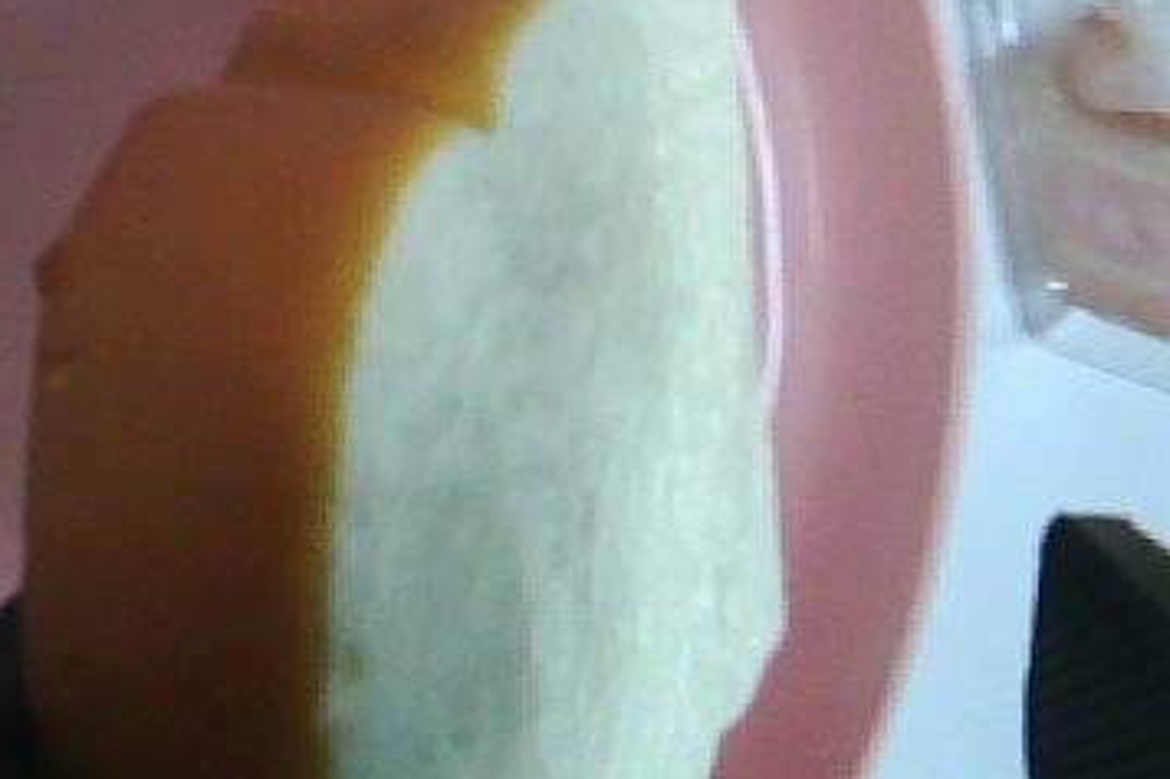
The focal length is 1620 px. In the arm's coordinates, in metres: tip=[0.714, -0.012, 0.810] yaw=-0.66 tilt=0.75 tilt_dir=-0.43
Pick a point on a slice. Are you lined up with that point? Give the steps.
Slice: pixel (409, 596)
Going straight down, the gripper lands at: (119, 401)
Gap right in the picture ~ -0.024 m (measured parallel to the ground, though from here the point appears right of the landing spot)
Gap up in the picture ~ 0.015 m (measured parallel to the ground, though from here the point appears below the landing spot)
Picture right, in the arm's axes = (cos(yaw), sin(yaw)) = (cos(-0.66), sin(-0.66)) = (0.790, -0.613)
Picture up, in the arm's axes = (-sin(yaw), cos(yaw)) = (0.613, 0.790)
Move = gap right * picture right + gap up * picture up = -0.024 * (0.790, -0.613) + 0.015 * (0.613, 0.790) = (-0.010, 0.027) m
Target = tip + move = (0.714, -0.012) + (-0.010, 0.027) = (0.704, 0.015) m
Length of the move = sqrt((-0.010)**2 + 0.027**2) = 0.029 m
Lined up (within 0.02 m)? 0.029 >= 0.02, so no
